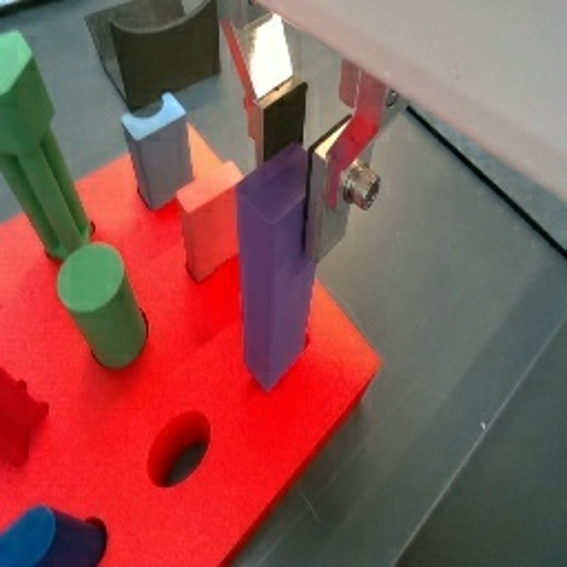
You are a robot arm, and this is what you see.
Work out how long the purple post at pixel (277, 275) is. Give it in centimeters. 10
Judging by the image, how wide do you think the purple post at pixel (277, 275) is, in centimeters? 3
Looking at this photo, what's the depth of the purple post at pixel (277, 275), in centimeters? 15
